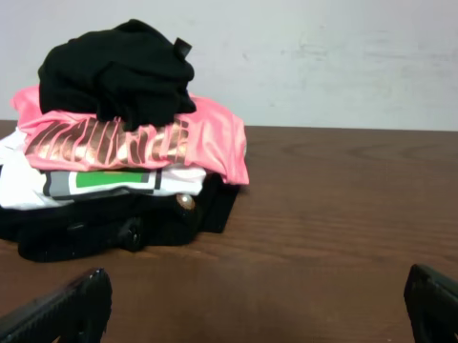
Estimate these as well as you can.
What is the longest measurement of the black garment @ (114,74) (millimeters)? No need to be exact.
159 millimetres
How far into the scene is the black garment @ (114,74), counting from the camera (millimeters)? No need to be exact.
292 millimetres
